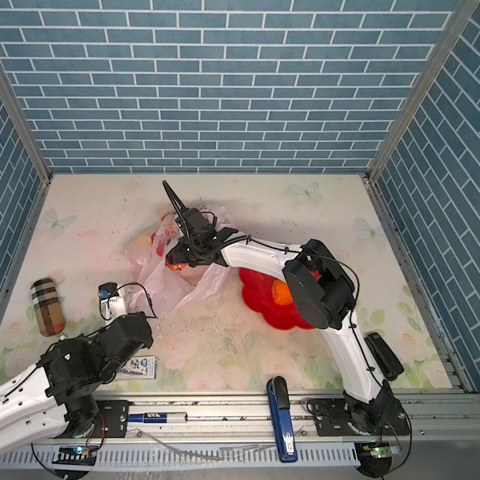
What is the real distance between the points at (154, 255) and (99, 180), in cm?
46.1
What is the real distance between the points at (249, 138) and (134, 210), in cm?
44.9
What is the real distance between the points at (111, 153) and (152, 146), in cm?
15.0
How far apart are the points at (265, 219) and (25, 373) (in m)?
0.790
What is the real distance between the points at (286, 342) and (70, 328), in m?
0.555
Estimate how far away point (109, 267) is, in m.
1.003
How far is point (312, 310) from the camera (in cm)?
56.6
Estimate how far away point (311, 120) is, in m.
1.093
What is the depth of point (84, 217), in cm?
111.7
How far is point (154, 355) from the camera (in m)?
0.833
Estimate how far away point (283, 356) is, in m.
0.847
